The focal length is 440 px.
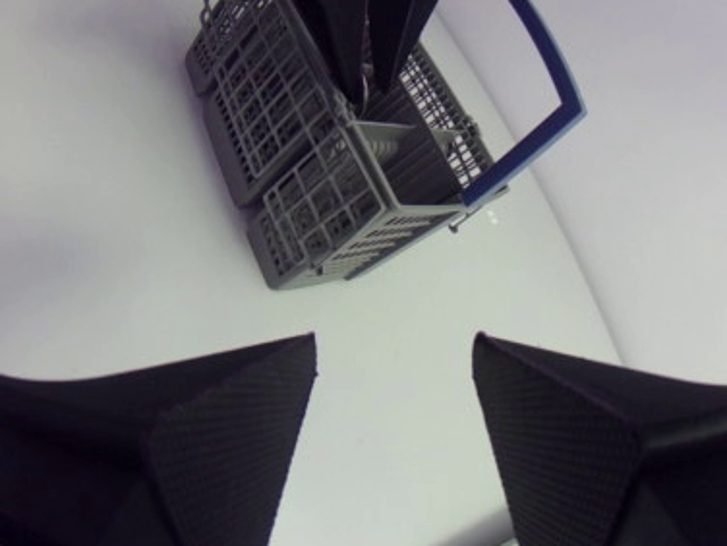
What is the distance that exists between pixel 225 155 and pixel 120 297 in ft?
0.407

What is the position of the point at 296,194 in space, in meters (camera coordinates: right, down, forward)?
(-0.038, -0.043, 0.241)

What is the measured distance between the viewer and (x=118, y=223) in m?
0.227

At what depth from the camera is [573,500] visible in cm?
6.6

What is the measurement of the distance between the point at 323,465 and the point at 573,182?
68.6 centimetres

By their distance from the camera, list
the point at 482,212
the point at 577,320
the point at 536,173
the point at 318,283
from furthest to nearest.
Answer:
the point at 536,173 > the point at 577,320 > the point at 482,212 > the point at 318,283

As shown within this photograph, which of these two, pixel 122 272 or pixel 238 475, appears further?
pixel 122 272

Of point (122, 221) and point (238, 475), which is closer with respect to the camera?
point (238, 475)

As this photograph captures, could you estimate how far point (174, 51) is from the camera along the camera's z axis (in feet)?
0.991

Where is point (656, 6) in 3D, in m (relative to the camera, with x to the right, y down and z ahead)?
(0.520, -0.467, 0.548)

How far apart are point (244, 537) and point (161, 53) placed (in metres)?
0.339

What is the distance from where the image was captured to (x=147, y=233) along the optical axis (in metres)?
0.238

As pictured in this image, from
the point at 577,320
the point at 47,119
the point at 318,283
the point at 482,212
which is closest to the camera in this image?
the point at 47,119

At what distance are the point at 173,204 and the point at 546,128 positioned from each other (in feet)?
0.739

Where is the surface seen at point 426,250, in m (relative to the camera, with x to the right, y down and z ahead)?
(0.060, -0.021, 0.421)

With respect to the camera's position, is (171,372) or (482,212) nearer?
(171,372)

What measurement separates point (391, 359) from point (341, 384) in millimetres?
55

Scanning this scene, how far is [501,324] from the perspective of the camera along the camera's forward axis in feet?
1.505

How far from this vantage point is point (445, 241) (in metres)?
0.451

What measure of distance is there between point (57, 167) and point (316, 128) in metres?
0.158

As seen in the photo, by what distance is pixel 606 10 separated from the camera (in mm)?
614

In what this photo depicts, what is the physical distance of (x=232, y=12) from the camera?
0.250 meters

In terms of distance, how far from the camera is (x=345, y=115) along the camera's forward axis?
0.681 feet
